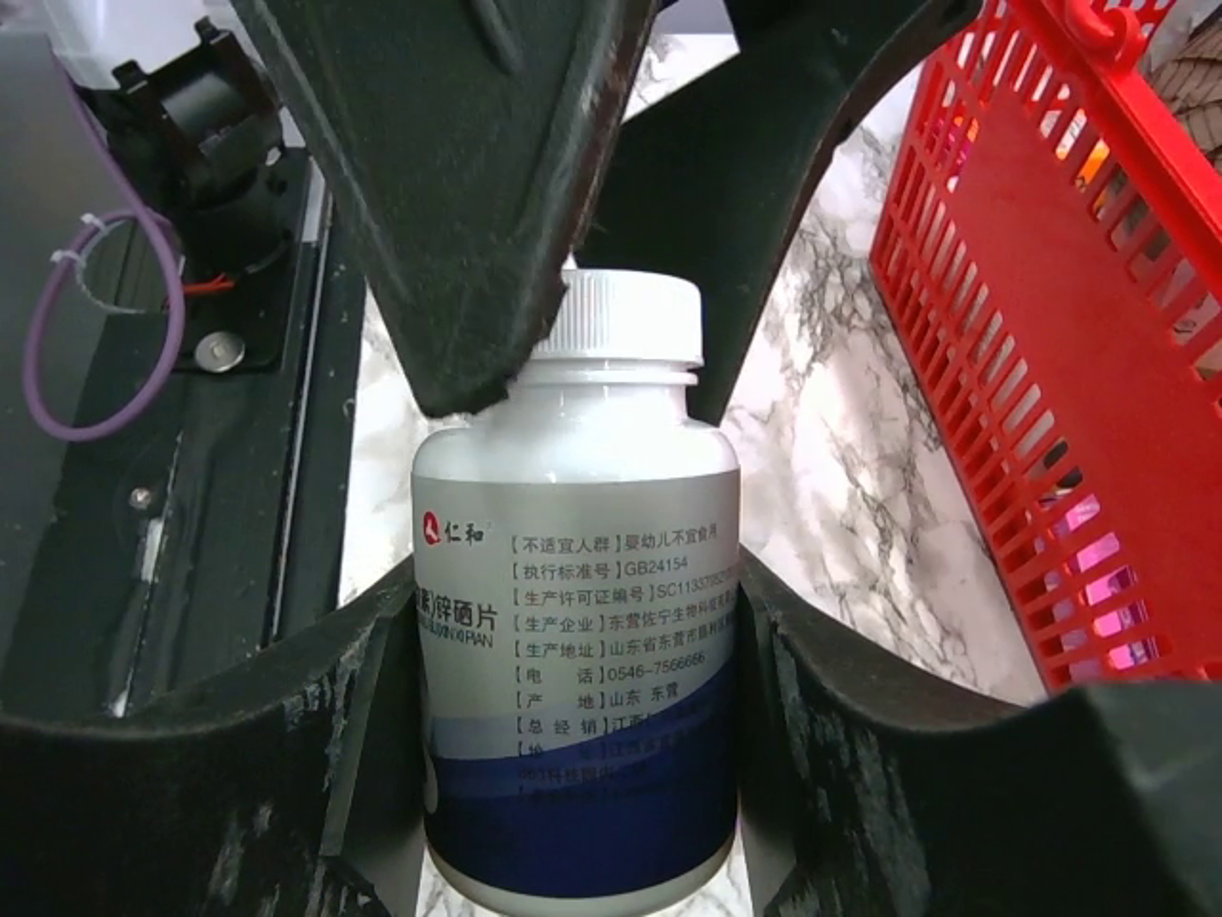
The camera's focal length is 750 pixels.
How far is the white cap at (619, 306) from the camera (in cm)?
10.5
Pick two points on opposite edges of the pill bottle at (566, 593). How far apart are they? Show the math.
True span: about 4.6 cm
Opposite edges: (417, 593), (736, 593)
Span in pixels = 736 - 417 = 319 px
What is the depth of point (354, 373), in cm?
47.1
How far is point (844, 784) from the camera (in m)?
0.066
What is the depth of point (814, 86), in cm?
14.9
